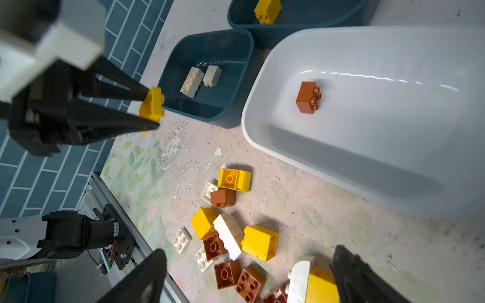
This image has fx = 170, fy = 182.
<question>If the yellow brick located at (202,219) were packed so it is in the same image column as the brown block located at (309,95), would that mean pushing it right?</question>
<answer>Yes.</answer>
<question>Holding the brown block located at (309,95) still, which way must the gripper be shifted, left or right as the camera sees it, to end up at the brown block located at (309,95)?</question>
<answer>Right.</answer>
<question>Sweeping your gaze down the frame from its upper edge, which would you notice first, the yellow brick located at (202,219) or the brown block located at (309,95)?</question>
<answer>The brown block.</answer>
